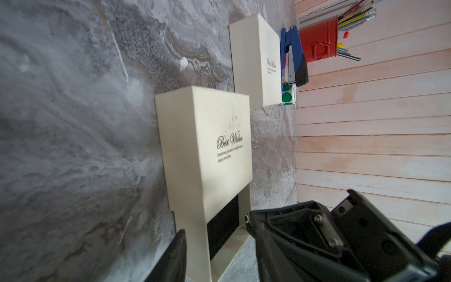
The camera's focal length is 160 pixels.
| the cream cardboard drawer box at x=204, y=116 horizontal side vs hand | Left. |
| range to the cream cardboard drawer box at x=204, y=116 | 0.094 m. |
